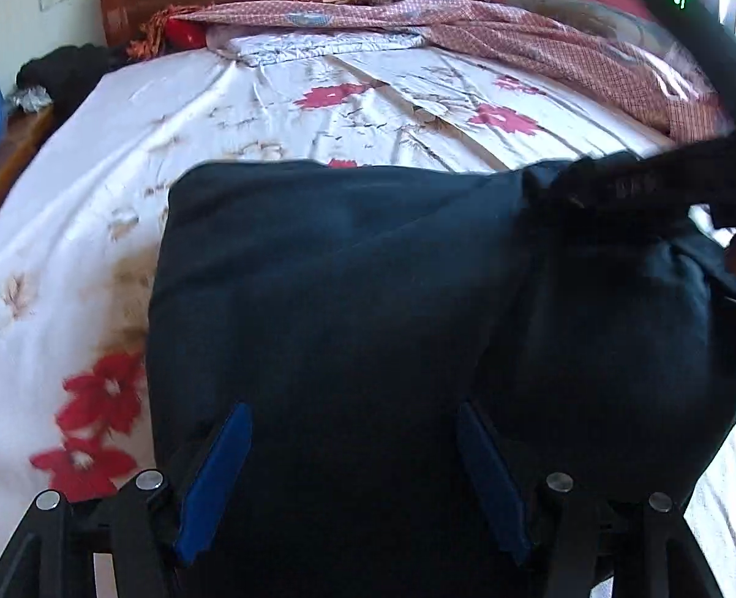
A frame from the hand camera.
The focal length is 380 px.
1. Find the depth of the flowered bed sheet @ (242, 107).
About 0.413 m.
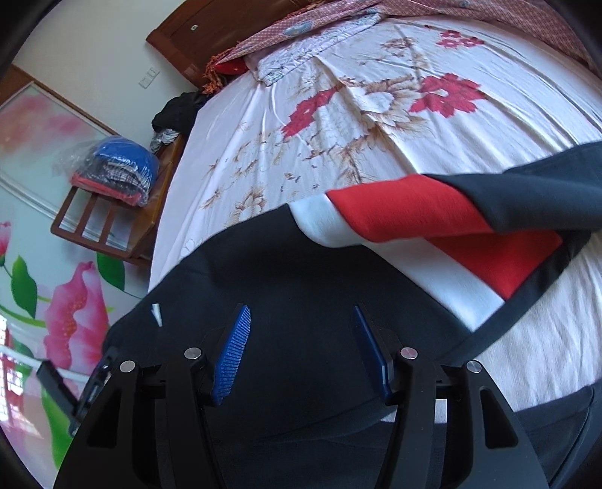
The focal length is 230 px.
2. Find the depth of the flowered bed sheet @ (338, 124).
About 0.269 m.
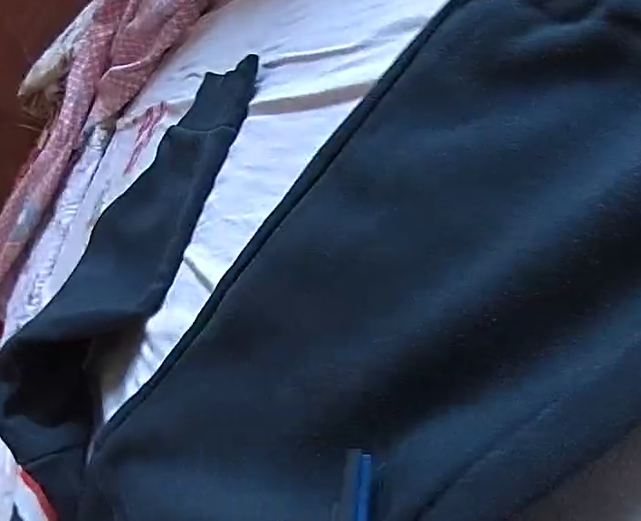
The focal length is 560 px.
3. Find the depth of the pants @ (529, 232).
About 0.111 m.
